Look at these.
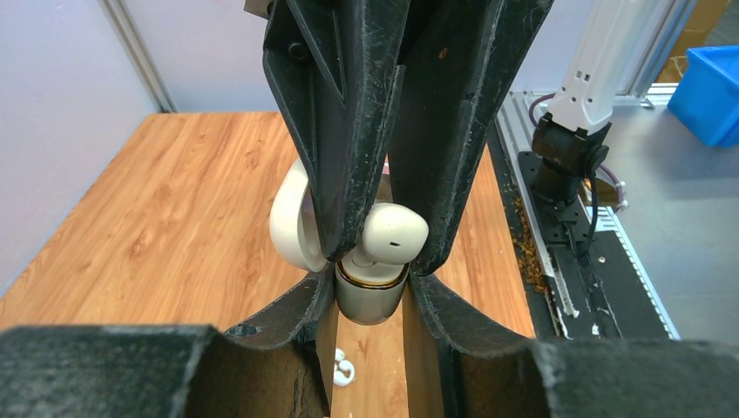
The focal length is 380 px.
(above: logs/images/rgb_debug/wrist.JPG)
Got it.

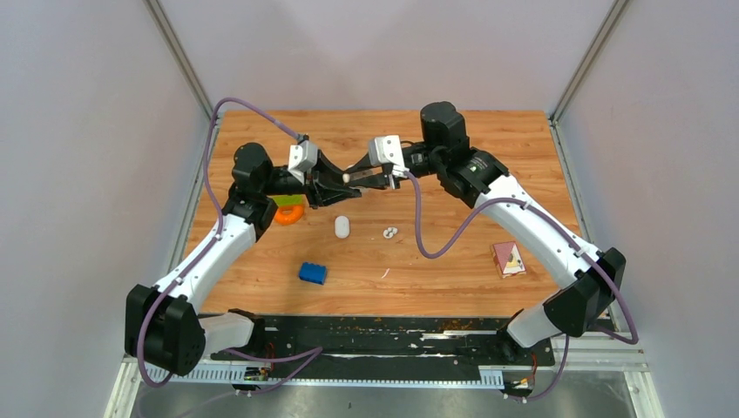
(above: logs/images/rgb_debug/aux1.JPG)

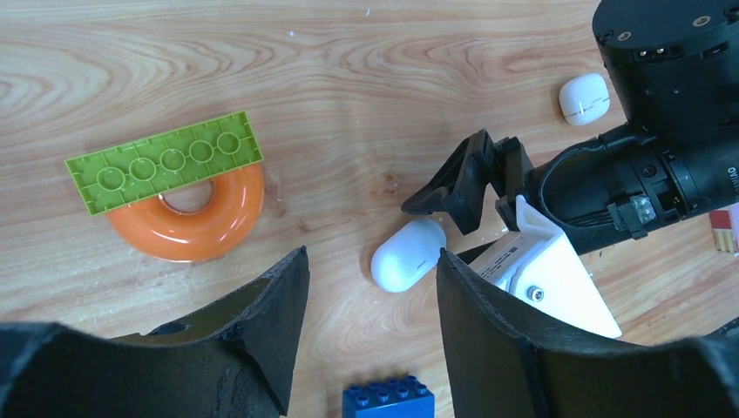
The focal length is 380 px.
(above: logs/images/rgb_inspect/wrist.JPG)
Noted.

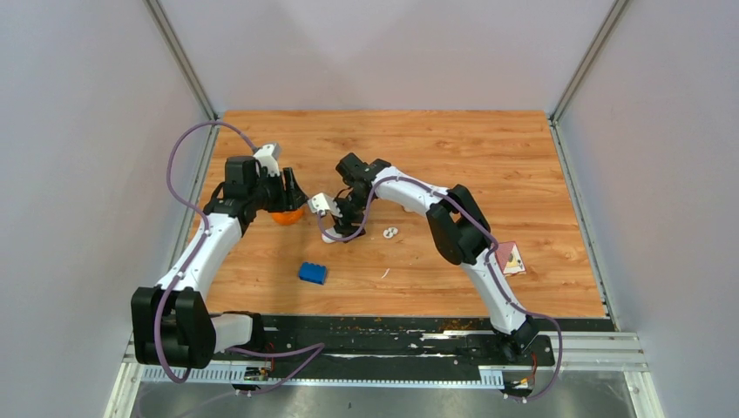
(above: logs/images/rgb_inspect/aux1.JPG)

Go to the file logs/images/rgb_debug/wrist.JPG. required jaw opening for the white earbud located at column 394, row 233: 0.6in.
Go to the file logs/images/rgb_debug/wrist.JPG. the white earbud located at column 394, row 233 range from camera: 3.5in.
